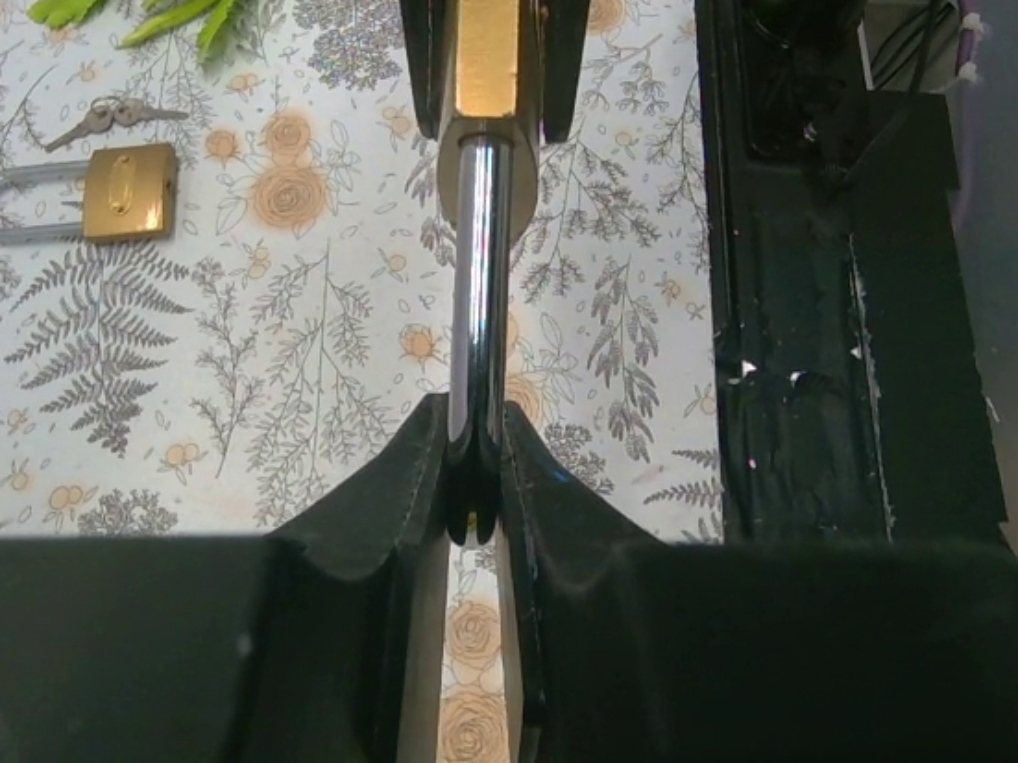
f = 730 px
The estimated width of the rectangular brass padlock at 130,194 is 4.8 cm.
